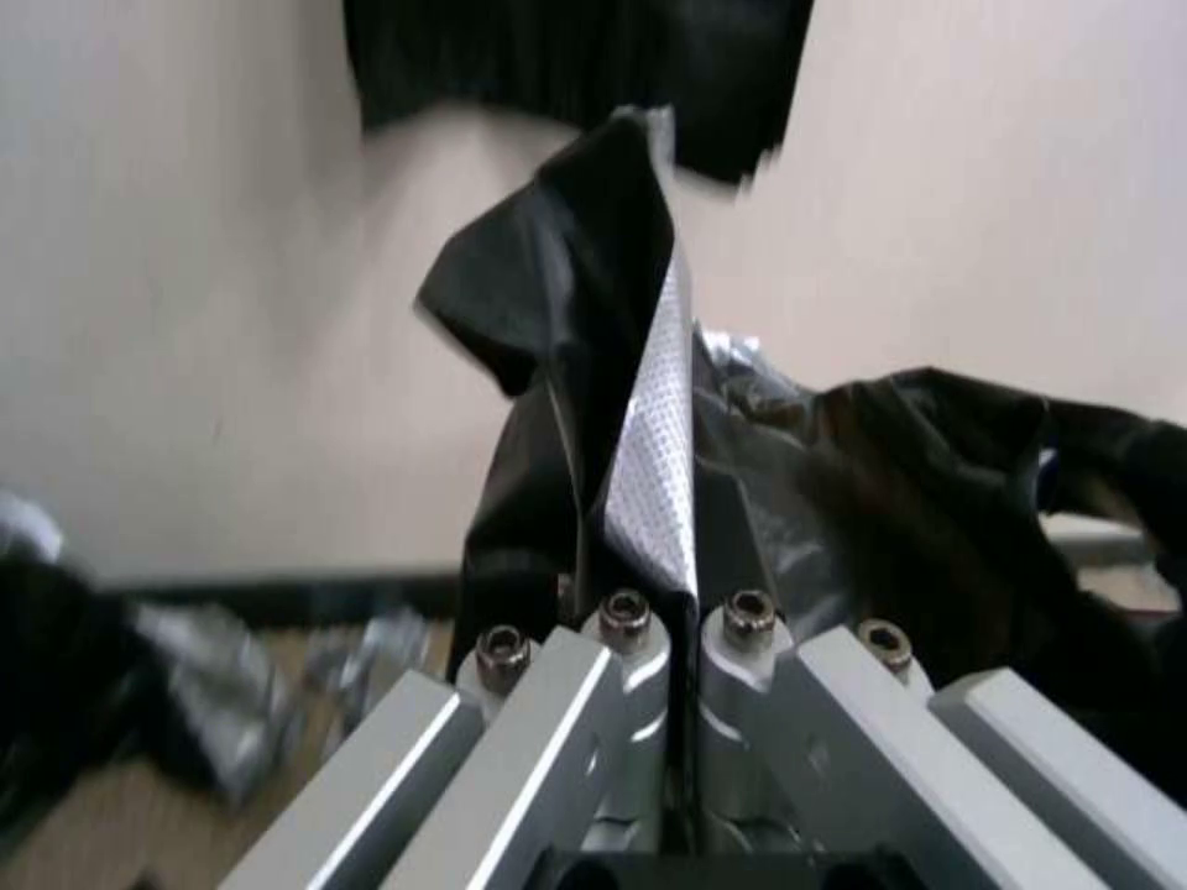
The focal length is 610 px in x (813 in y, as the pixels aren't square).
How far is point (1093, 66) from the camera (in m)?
0.52
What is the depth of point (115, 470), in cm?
45.9
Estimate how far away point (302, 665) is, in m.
0.53
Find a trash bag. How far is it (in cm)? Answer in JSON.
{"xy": [719, 59], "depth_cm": 35.2}
